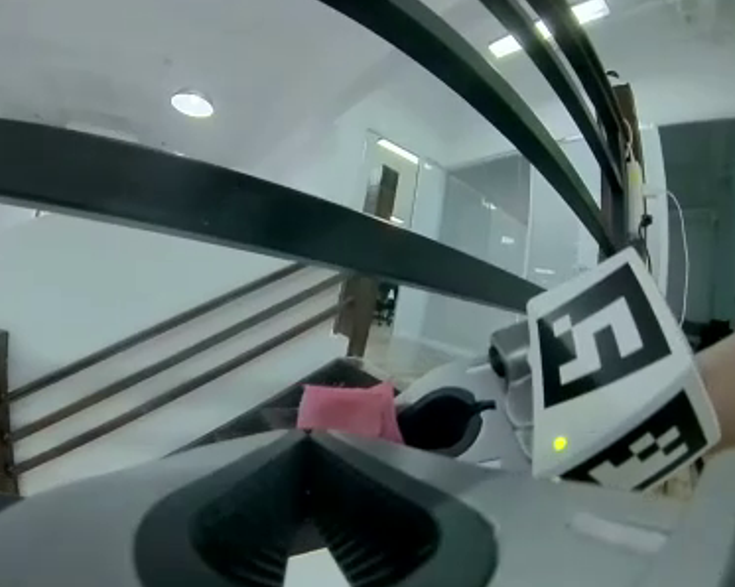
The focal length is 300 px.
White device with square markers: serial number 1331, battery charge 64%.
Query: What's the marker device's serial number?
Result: The serial number of the white device with square markers is 1331.
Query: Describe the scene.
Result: A wide, distorted view shows an indoor room with white walls, ceiling lights and dark bars crossing the frame. A pink item and a black rounded object sit near the middle, beyond a grey surface with a dark recess. On the right is a white device with black-and-white square markers and a small yellow-green light.
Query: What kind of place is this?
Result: It is an indoor space with pale walls, ceiling lights and glass partitions, like an office or lab.
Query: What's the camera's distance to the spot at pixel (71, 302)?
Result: ~908 mm
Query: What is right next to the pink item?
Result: A black, rounded object is just to the right of the pink item.
